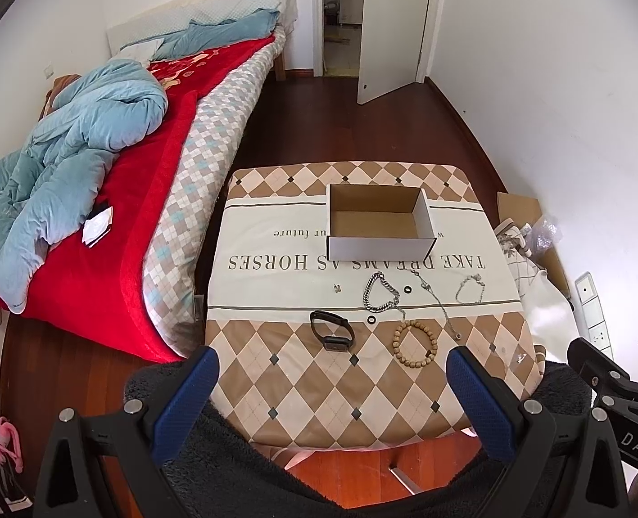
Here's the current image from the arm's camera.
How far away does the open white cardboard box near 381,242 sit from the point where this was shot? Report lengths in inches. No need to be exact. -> Approximately 17in.
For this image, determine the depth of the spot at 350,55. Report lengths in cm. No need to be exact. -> Estimated at 232cm.
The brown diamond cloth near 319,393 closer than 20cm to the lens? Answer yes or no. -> No.
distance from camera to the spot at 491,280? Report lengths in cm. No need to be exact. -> Depth: 46cm.
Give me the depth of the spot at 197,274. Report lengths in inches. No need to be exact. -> About 23in from the camera.
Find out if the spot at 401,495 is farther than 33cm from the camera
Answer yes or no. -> Yes.
